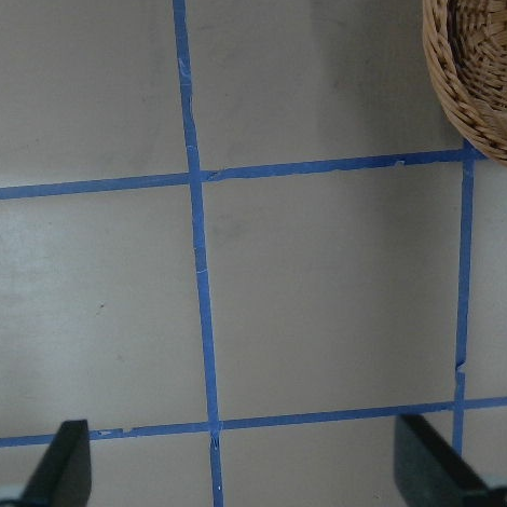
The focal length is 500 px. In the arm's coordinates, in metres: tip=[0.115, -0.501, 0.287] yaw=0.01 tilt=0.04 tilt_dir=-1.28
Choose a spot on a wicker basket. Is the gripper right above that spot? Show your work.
Wicker basket: at (483, 35)
Where the gripper would land: (212, 264)
Error right in the image ≈ 0.220 m
Error up in the image ≈ 0.185 m
Image right, in the arm's axes = (cos(yaw), sin(yaw)) = (cos(0.01), sin(0.01)) = (1.000, 0.010)
Image up, in the arm's axes = (-sin(yaw), cos(yaw)) = (-0.010, 1.000)
Move = error right · image right + error up · image up = 0.220 · (1.000, 0.010) + 0.185 · (-0.010, 1.000) = (0.218, 0.187) m
Target = tip + move = (0.115, -0.501) + (0.218, 0.187) = (0.333, -0.314) m
Length of the move = √(0.218² + 0.187²) = 0.287 m
Lined up (within 0.02 m)? 0.287 ≥ 0.02, so no
